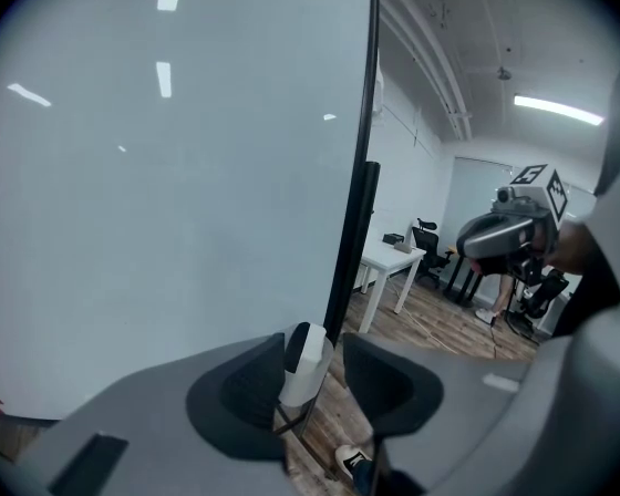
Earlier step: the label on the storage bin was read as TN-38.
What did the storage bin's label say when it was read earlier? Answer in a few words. It said TN-38.
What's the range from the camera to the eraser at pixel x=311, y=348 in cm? 16.5 cm.
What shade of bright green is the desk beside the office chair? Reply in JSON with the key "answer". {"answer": "The desk is not green; it is white."}
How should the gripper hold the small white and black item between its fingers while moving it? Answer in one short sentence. Keep a firm but gentle grip on it so it doesn't slip or get squashed.
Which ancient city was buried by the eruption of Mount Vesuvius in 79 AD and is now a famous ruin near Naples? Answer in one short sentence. The city was Pompeii.
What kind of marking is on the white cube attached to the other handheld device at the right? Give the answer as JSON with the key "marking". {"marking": "black and white square fiducial-style tags"}
